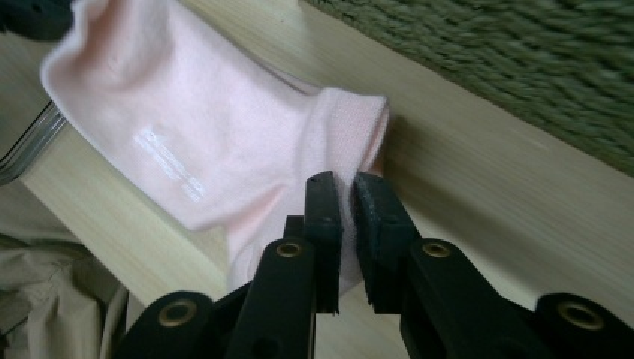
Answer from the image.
Find how much deeper point (353, 62) is than the sock at (226, 142) in this image.
Answer: Approximately 2.5cm.
Can you tell how far point (559, 77) is from the camera?
Answer: 10.6cm.
what is distance of point (416, 126) to the camera
Answer: 15.1cm or so.
